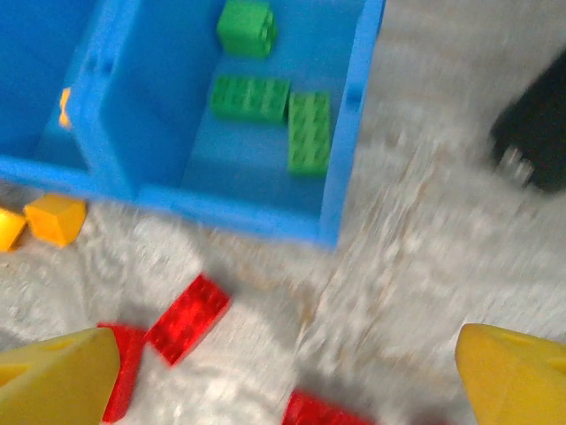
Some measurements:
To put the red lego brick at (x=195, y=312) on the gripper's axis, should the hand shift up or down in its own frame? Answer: It's down.
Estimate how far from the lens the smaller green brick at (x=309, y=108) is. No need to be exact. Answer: I'd say 27 centimetres.
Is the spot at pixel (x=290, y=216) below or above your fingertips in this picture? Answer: The spot at pixel (x=290, y=216) appears above the fingertips in the picture.
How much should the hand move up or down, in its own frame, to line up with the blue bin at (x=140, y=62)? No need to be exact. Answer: You'd move 7 centimetres up.
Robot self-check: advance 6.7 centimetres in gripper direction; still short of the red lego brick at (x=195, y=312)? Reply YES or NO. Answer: YES
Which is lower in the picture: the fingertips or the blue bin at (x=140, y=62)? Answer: The fingertips are lower in the picture.
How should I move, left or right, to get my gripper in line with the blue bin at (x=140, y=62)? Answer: Easy: left.
